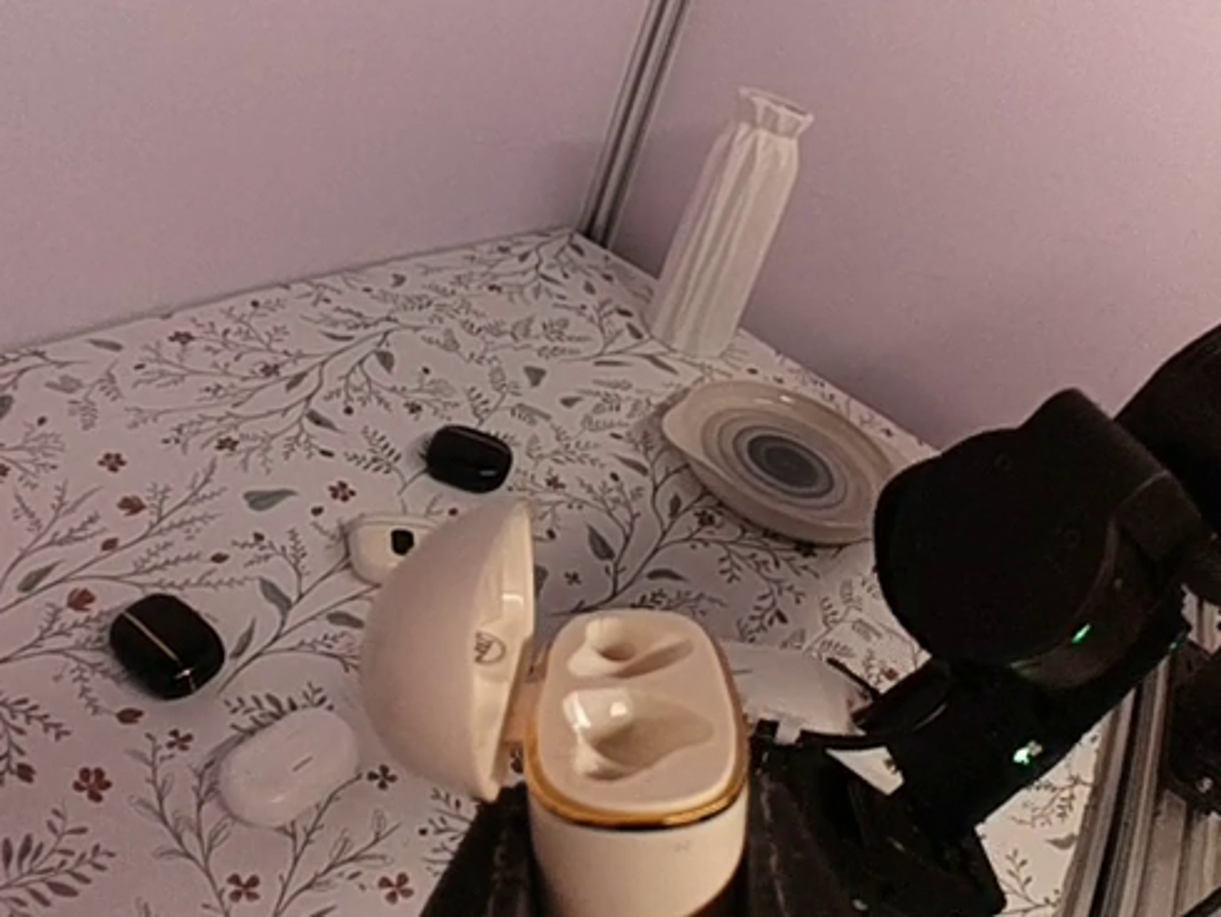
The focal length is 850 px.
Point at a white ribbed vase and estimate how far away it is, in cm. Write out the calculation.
Pixel: (736, 218)
Endpoints: (677, 349), (780, 101)
Size in pixels = sqrt((780 - 677)**2 + (349 - 101)**2) = 269 px
Real size ~ 24.1 cm
Depth = focal length * real size / size in pixels = 850 * 24.1 / 269 = 76.2 cm
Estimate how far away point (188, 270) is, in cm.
57.5
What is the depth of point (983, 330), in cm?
76.7
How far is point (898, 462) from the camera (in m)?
0.727
